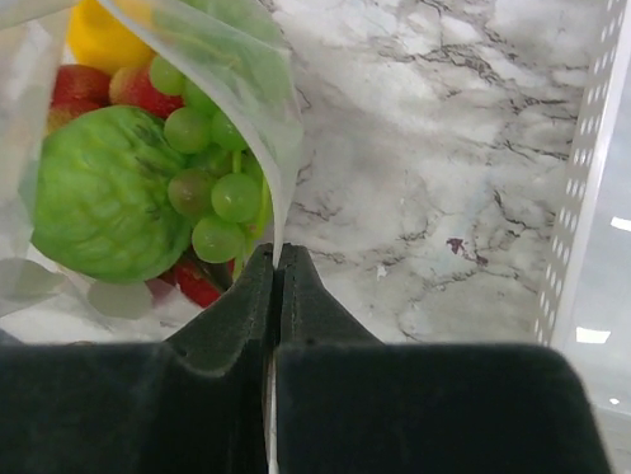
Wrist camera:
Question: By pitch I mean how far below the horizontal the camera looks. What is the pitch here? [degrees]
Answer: Approx. 72°

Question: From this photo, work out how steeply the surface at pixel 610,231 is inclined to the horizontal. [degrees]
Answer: Approx. 0°

